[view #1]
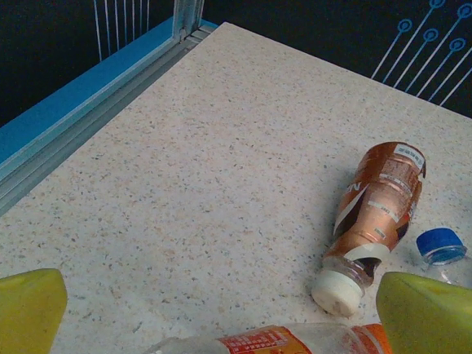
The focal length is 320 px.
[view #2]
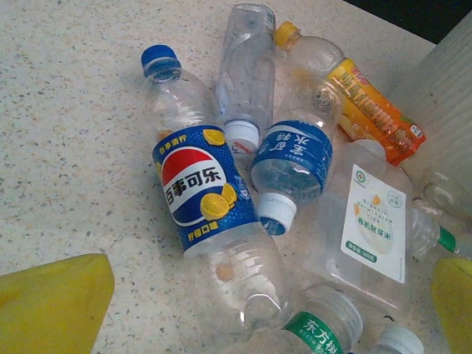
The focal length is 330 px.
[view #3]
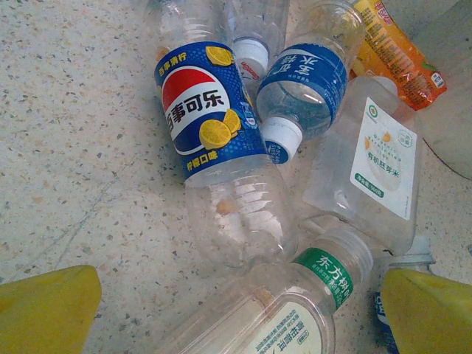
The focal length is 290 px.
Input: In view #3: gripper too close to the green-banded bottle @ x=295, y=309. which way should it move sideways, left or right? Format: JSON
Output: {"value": "left"}
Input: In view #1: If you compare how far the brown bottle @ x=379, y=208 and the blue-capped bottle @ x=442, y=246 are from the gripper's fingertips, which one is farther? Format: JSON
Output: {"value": "blue-capped bottle"}
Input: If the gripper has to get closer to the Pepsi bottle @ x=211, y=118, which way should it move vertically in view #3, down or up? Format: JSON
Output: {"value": "up"}
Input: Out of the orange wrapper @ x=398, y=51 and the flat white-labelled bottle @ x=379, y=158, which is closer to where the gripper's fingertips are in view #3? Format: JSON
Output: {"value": "flat white-labelled bottle"}
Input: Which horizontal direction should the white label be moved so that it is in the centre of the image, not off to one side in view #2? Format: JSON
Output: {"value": "left"}
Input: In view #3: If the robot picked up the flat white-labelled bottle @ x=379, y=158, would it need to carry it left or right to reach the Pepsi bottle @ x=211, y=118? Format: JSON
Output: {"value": "left"}
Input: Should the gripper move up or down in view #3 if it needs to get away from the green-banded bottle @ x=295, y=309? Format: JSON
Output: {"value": "up"}
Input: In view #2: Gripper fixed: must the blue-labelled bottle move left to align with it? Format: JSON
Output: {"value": false}
